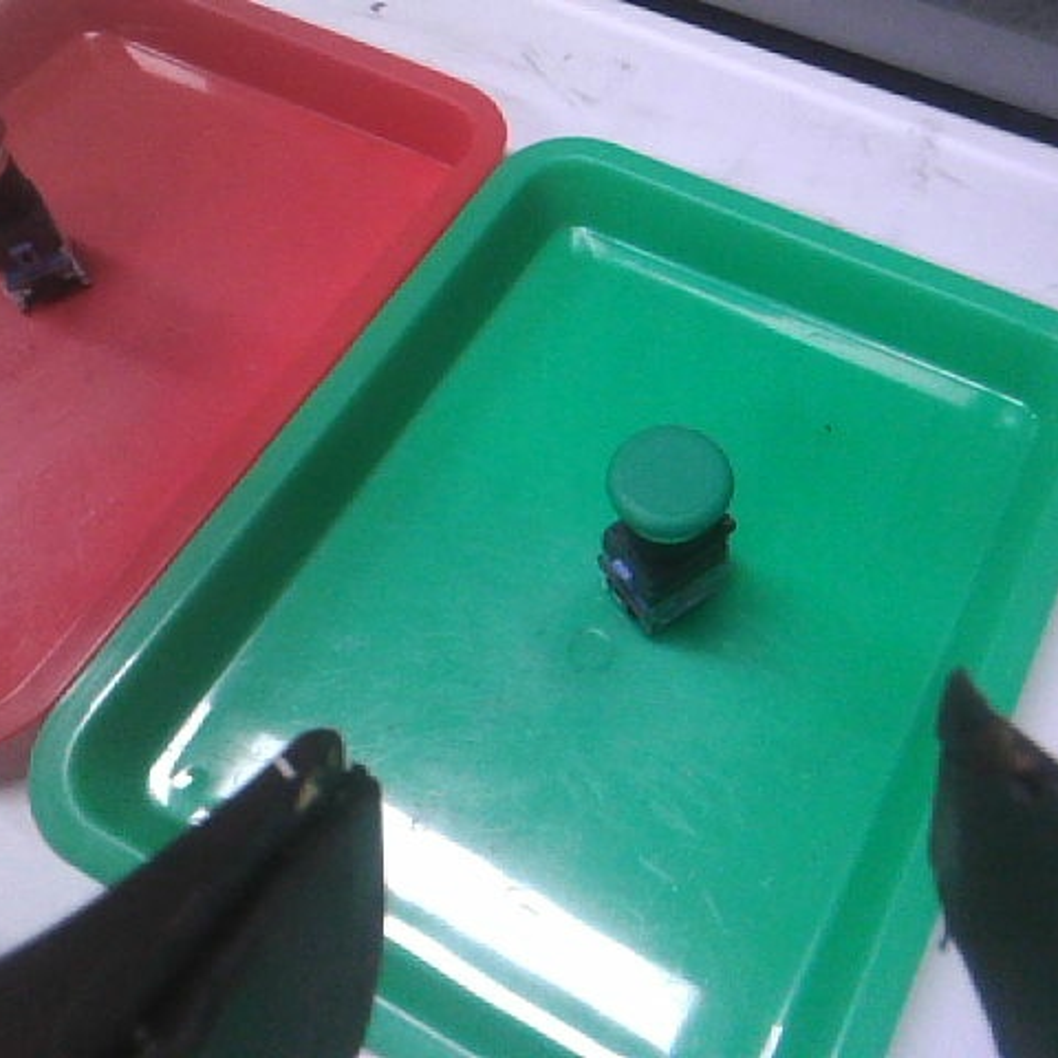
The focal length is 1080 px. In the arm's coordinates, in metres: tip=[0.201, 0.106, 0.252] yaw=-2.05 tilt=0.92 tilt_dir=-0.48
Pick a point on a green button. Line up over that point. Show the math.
Green button: at (666, 479)
Where the gripper would land: (667, 1044)
Gap right in the picture ≈ 0.005 m
Gap up in the picture ≈ 0.139 m
Picture right, in the arm's axes = (cos(yaw), sin(yaw)) = (cos(-2.05), sin(-2.05)) = (-0.461, -0.887)
Picture up, in the arm's axes = (-sin(yaw), cos(yaw)) = (0.887, -0.461)
Move = gap right × picture right + gap up × picture up = 0.005 × (-0.461, -0.887) + 0.139 × (0.887, -0.461) = (0.121, -0.069) m
Goal = tip + move = (0.201, 0.106) + (0.121, -0.069) = (0.322, 0.037) m
Length of the move = √(0.121² + (-0.069)²) = 0.139 m
Lined up before moving (within 0.02 m)? 0.139 ≥ 0.02, so no
